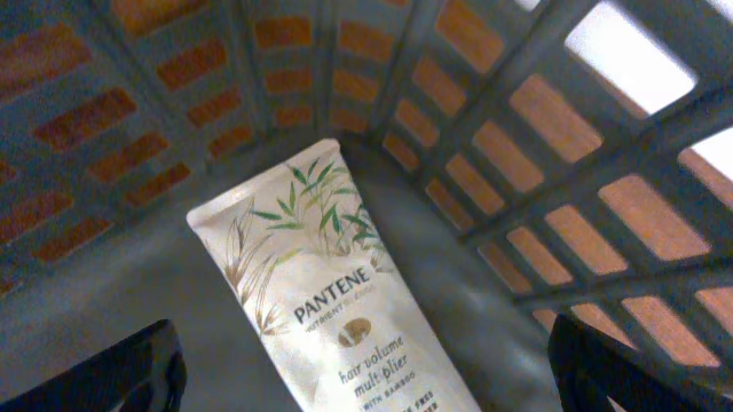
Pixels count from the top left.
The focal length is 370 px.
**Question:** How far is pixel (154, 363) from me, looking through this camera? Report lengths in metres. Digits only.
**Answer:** 0.084

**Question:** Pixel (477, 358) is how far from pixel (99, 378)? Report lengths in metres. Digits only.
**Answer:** 0.172

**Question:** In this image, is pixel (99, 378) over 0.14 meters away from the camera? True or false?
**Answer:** False

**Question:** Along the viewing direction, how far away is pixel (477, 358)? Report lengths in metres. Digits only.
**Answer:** 0.194

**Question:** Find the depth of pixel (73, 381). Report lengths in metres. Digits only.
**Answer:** 0.064

